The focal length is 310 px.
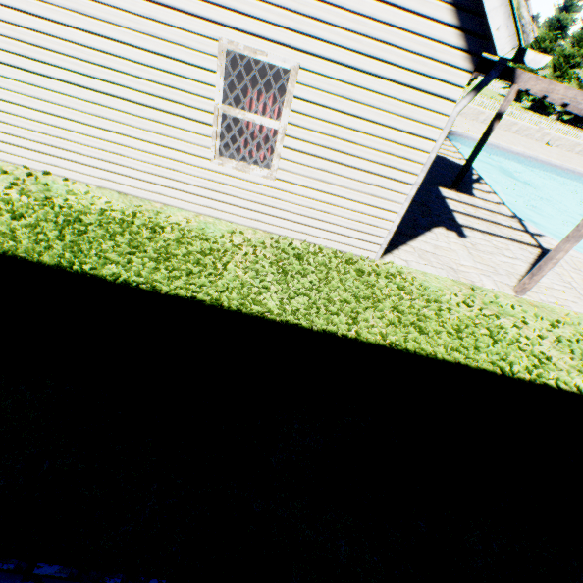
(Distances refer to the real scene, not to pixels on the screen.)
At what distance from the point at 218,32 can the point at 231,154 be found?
179 centimetres

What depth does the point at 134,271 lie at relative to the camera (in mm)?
4116

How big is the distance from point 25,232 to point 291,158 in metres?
3.68

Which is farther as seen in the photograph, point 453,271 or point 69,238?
point 453,271

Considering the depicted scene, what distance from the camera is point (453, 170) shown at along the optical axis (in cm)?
1152

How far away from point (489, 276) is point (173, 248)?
6159 mm

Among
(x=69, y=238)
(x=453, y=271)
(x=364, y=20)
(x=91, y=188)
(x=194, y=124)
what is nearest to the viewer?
(x=364, y=20)

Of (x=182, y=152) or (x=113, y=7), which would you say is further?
(x=182, y=152)

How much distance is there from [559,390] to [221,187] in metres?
6.02

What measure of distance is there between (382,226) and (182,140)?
3.46m

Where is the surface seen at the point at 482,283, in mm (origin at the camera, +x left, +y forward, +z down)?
(-3826, 6215, -163)

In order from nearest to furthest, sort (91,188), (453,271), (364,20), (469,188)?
(364,20)
(91,188)
(453,271)
(469,188)

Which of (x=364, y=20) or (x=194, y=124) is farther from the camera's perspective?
(x=194, y=124)

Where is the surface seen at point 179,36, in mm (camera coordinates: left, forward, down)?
(1391, 3895, -3156)

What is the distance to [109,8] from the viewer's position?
3783 millimetres

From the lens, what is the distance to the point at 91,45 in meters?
4.05

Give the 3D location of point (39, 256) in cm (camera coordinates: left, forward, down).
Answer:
(306, 387, -42)

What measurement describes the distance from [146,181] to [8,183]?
200 centimetres

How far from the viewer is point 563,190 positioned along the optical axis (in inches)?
749

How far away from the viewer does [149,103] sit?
4438 mm

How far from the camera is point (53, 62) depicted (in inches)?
166

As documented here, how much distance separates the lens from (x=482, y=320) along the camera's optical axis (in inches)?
208

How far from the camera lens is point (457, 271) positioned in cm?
632
